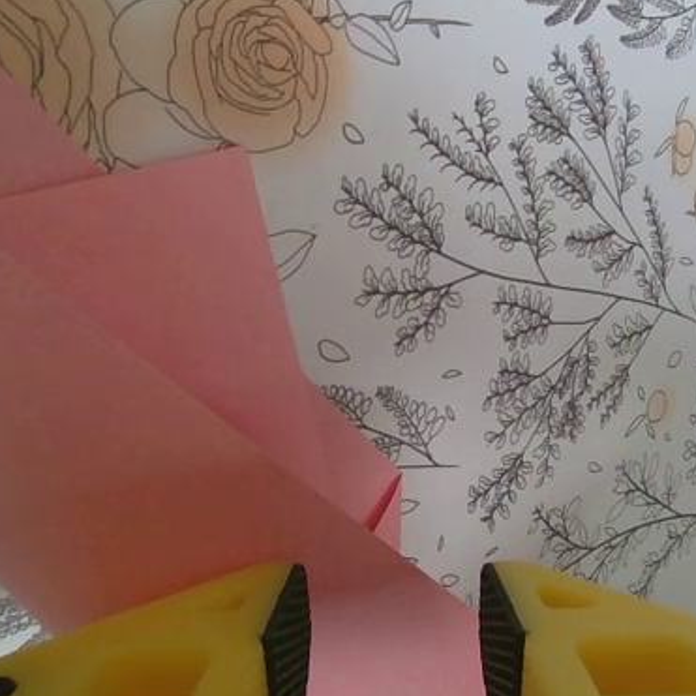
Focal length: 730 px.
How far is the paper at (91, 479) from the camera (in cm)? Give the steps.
True span ~ 3.5 cm
Edge pixels: (9, 588), (167, 381)
Span in pixels = sqrt((167 - 9)**2 + (588 - 381)**2) = 260 px
Depth = focal length * true span / span in pixels = 730 * 3.5 / 260 = 9.8 cm
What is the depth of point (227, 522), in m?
0.106
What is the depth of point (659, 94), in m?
0.174
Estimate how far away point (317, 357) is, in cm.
12.6
